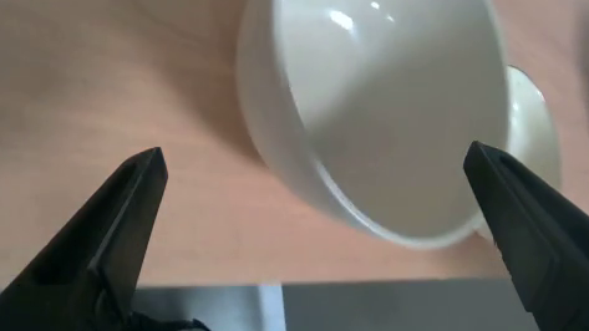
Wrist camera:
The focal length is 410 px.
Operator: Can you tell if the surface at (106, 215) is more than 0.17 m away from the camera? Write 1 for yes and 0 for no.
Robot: 0
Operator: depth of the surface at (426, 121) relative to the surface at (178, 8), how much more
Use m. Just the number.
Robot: 0.043
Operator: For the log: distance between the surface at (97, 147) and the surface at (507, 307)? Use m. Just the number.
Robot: 0.570
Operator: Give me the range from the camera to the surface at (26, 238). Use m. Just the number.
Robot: 0.121
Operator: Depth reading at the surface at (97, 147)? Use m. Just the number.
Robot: 0.138
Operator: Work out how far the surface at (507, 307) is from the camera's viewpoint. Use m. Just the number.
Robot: 0.540
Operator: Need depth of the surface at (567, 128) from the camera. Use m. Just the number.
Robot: 0.453
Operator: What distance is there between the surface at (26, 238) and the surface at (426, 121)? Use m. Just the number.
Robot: 0.179
